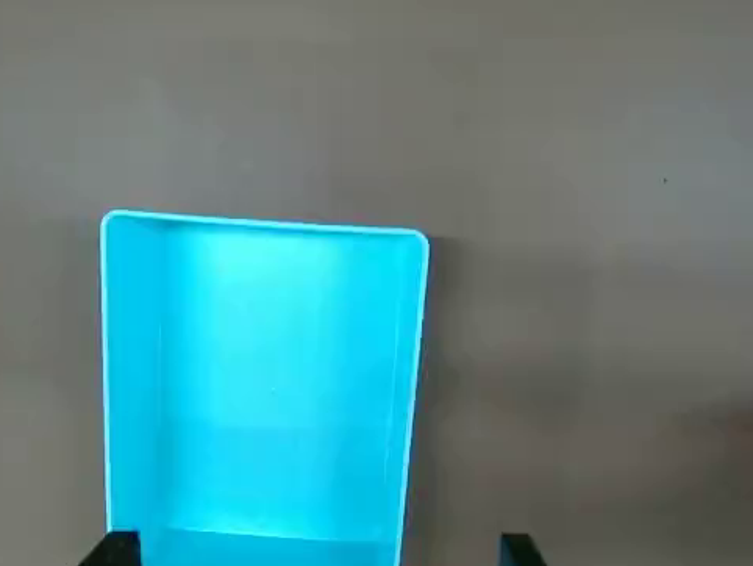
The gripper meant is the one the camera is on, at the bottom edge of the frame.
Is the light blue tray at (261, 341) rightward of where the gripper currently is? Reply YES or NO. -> NO
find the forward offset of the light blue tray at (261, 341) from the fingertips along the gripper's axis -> 41 cm
